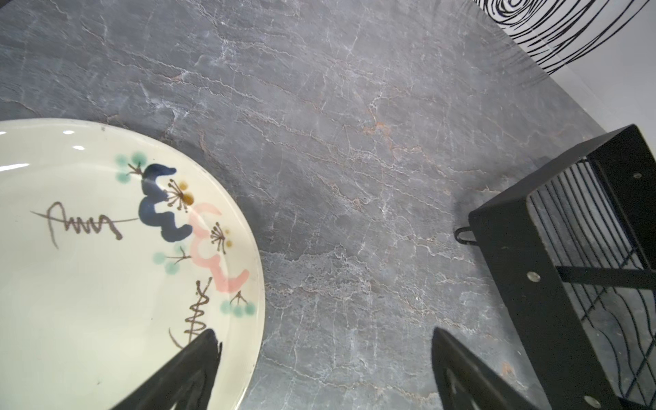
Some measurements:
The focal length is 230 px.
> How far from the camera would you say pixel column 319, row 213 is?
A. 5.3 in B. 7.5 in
B
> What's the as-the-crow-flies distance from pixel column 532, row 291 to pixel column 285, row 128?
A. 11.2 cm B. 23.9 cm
B
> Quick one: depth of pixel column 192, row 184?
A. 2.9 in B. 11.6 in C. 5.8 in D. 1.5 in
C
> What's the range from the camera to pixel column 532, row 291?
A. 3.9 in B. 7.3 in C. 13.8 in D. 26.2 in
B
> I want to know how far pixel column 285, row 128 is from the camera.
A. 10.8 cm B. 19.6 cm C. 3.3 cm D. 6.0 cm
B
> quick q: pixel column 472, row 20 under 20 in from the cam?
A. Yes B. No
A
